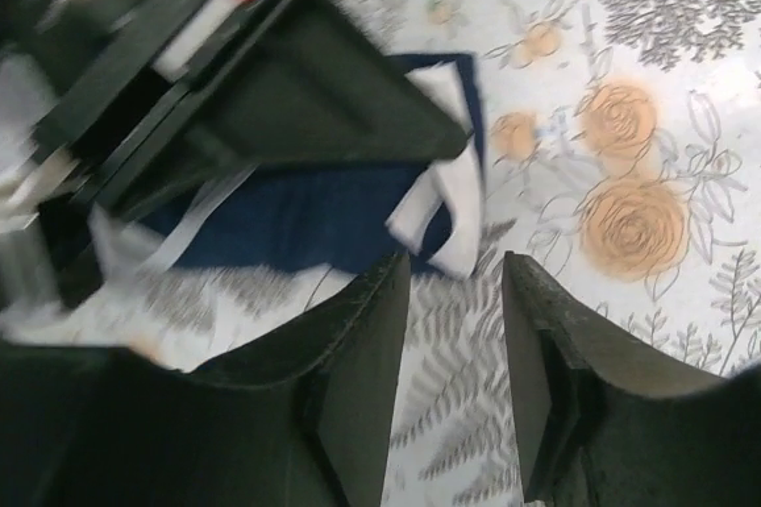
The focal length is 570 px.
Depth-wise, along the approach, the underwear at <292, 215> lies in front of the fingers by 6 cm.
With respect to the gripper tips, the lateral displacement of the underwear at <292, 215> is 7 cm left.
